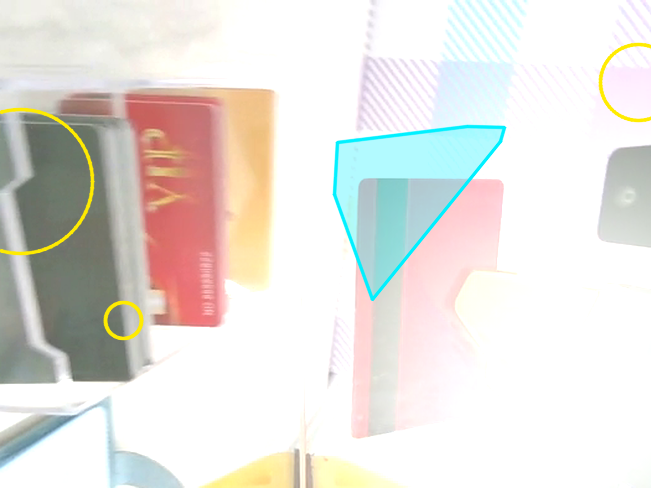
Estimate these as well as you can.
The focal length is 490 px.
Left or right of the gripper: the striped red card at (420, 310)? Right!
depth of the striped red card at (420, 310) About 159 millimeters.
